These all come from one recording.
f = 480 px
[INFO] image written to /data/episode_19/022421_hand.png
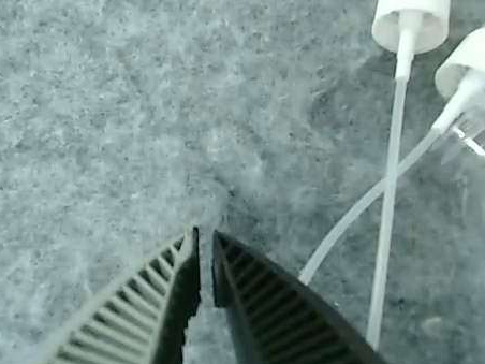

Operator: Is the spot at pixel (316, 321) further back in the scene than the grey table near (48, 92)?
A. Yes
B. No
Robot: B
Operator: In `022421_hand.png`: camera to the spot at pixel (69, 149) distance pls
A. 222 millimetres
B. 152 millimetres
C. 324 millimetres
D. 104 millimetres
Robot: B
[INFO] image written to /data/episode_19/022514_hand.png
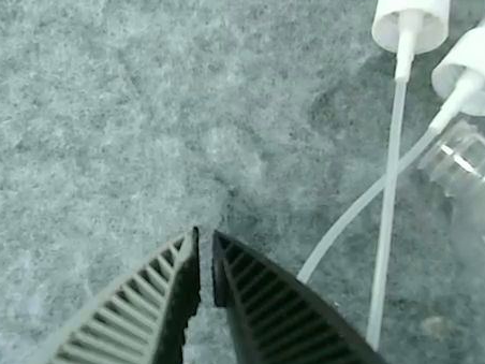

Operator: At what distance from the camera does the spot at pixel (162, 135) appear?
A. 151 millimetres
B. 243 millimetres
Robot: A
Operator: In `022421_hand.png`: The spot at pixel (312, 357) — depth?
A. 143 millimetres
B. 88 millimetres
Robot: B
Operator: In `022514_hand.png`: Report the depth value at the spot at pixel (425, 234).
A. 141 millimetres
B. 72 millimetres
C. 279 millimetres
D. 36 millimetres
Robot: A
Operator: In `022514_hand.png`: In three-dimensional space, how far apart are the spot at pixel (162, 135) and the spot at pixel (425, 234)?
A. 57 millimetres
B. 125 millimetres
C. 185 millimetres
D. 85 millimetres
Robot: D
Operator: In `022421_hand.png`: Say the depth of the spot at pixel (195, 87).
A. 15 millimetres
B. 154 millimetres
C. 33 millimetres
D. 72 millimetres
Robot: B
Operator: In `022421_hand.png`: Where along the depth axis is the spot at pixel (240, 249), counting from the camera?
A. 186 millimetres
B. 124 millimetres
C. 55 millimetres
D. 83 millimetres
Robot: B
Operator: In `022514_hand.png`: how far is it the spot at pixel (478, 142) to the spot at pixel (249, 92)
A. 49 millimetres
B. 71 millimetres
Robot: B
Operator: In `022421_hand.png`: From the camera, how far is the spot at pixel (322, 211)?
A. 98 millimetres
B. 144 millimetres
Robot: B
